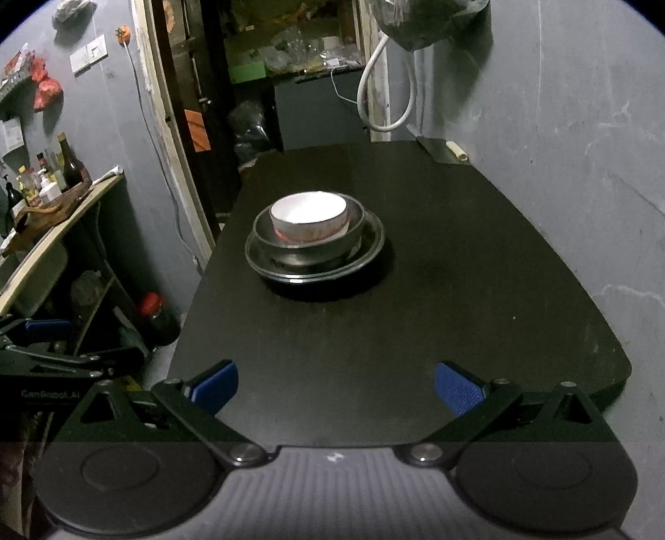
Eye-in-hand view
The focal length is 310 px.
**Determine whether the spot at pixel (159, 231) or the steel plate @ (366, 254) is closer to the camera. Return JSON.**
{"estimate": "steel plate @ (366, 254)"}

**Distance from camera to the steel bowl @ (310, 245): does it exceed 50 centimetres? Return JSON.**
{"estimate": false}

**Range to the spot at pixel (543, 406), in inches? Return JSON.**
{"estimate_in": 2.6}

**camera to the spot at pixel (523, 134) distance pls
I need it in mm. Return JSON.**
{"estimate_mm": 374}

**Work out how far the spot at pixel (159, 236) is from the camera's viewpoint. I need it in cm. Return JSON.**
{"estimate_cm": 109.9}

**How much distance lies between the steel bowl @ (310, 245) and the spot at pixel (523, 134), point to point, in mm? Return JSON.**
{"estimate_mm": 380}

